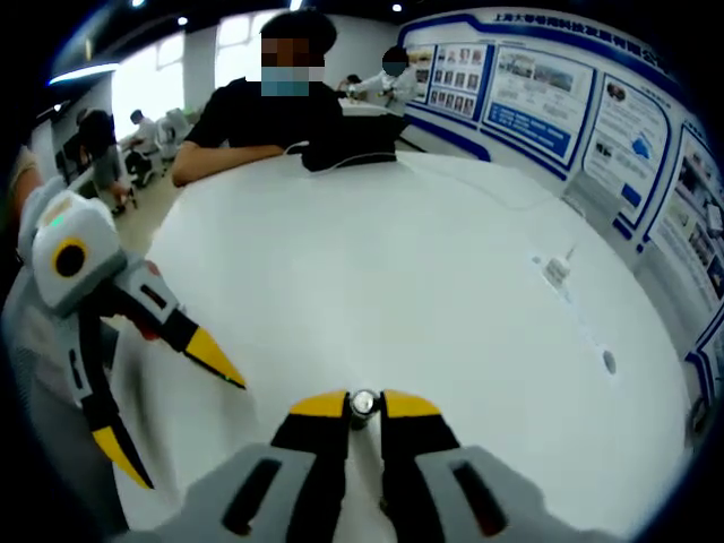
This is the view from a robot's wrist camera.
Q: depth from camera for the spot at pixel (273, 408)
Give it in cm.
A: 15.0
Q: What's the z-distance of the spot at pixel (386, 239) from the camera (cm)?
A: 30.5
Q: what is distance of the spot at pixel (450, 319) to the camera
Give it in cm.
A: 22.6
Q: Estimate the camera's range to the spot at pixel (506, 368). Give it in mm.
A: 190
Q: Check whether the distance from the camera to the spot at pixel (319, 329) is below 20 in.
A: yes
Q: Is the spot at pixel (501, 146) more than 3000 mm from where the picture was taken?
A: no
